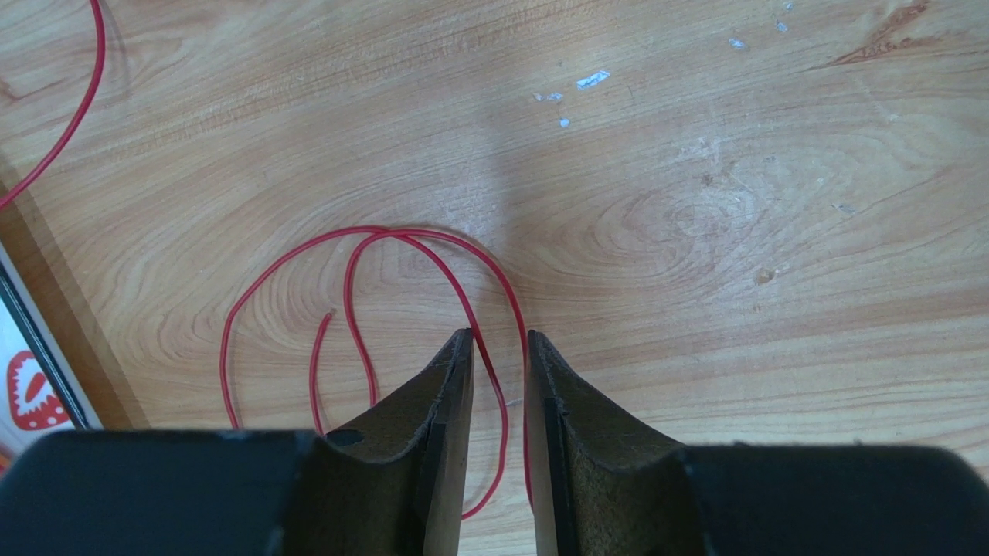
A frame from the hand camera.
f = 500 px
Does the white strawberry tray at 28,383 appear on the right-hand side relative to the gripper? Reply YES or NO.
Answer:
NO
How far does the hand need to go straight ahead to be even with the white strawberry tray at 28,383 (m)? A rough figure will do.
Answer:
~0.01 m
